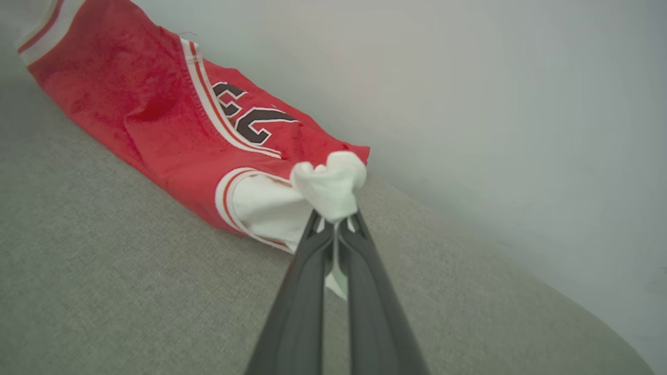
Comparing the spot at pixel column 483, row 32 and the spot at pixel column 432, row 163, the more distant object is the spot at pixel column 432, row 163.
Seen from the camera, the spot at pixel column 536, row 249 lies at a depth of 430 millimeters.
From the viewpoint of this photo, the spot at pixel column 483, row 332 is 218 millimeters away.
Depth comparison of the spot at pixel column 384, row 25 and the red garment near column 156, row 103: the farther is the spot at pixel column 384, row 25.
